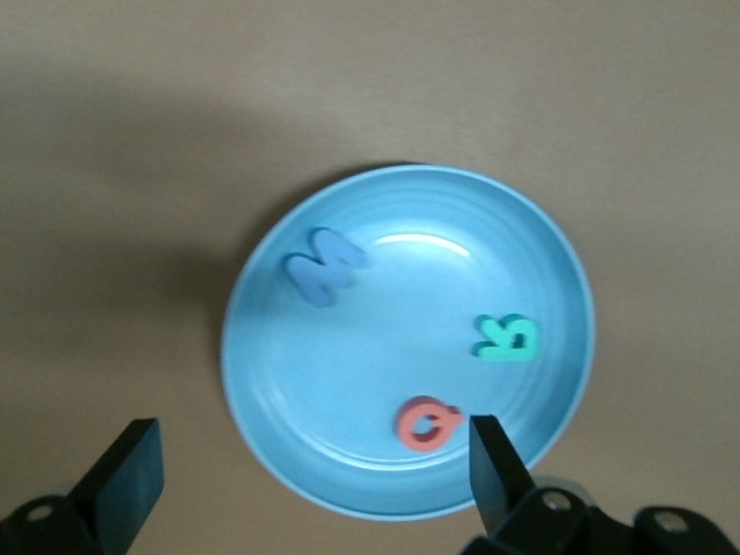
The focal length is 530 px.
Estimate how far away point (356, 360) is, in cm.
29.2
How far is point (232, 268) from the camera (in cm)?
27.8
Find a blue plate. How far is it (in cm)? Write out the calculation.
Position in the image: (388, 326)
Edge pixels: (246, 442), (567, 239)
Size in pixels = √((567 - 246)² + (442 - 239)²) = 380 px
Physical size ≈ 19.6 cm
Depth = focal length · physical size / size in pixels = 530 · 19.6 / 380 = 27.3 cm
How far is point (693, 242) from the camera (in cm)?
30.9
